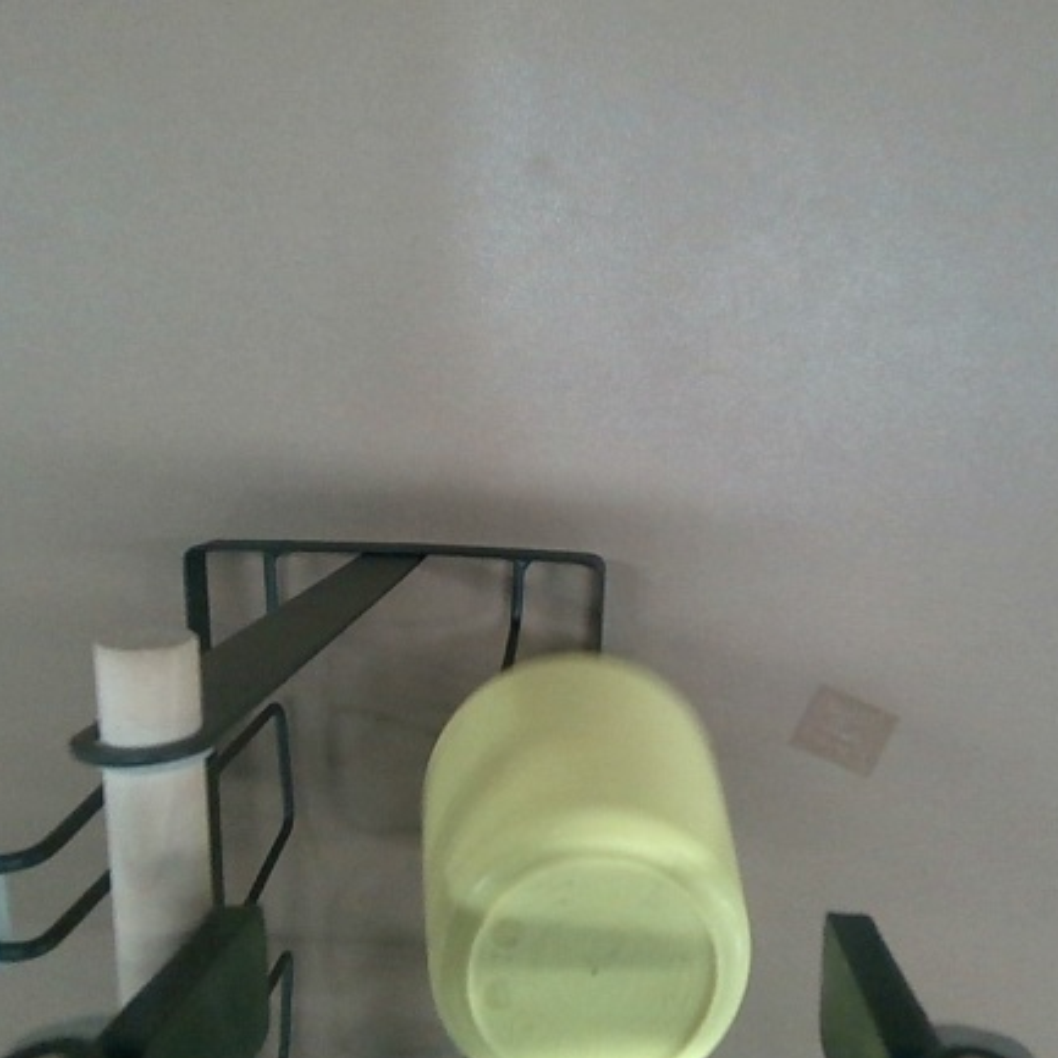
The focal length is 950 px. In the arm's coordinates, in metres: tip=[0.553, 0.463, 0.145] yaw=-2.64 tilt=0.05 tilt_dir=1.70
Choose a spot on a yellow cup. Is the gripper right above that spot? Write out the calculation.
Yellow cup: pixel (587, 910)
Going straight down, the gripper lands at: (554, 934)
Error right in the image ≈ 0.006 m
Error up in the image ≈ 0.007 m
Image right, in the arm's axes = (cos(yaw), sin(yaw)) = (cos(-2.64), sin(-2.64)) = (-0.877, -0.481)
Image up, in the arm's axes = (-sin(yaw), cos(yaw)) = (0.481, -0.877)
Move = error right * image right + error up * image up = 0.006 * (-0.877, -0.481) + 0.007 * (0.481, -0.877) = (-0.002, -0.009) m
Goal = tip + move = (0.553, 0.463) + (-0.002, -0.009) = (0.551, 0.454) m
Distance to move = sqrt((-0.002)^2 + (-0.009)^2) = 0.009 m
Lined up (within 0.02 m)? 0.009 < 0.02, so yes
